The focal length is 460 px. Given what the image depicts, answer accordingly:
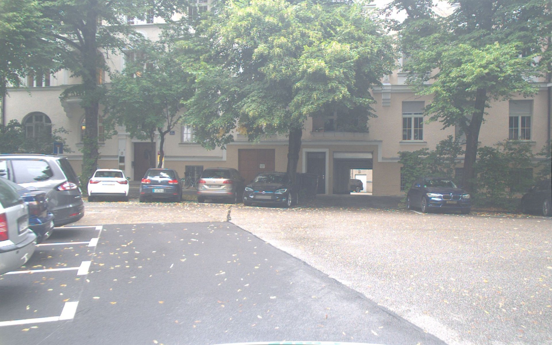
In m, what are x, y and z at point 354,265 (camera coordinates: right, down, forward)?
(1.16, 1.43, 7.27)

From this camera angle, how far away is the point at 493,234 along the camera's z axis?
36.1ft

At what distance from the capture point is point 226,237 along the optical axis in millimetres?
10182

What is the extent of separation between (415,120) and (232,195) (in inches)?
642

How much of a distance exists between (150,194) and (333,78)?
363 inches

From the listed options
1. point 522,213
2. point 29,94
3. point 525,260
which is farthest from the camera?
point 29,94

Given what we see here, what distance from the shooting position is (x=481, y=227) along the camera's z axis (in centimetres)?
1226

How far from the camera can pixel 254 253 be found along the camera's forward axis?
8255mm

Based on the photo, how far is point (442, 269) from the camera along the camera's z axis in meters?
7.14

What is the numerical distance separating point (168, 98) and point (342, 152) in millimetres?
12173

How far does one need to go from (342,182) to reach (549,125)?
15666 mm

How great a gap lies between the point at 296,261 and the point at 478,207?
16.5 metres

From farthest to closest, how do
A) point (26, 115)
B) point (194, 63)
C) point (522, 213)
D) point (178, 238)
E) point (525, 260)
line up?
point (26, 115) → point (194, 63) → point (522, 213) → point (178, 238) → point (525, 260)

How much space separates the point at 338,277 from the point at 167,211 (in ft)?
34.8

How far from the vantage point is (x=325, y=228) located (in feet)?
38.3

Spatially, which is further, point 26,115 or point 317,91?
point 26,115

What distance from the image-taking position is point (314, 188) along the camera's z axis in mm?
24868

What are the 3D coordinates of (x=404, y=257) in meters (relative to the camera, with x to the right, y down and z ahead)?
(2.15, 1.46, 8.07)

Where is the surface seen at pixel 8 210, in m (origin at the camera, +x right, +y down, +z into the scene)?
(-2.99, 0.43, 5.11)

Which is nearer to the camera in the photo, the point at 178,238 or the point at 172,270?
the point at 172,270

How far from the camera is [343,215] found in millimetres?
15614

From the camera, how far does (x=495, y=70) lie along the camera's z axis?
50.0ft

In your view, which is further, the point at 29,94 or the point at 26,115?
the point at 26,115
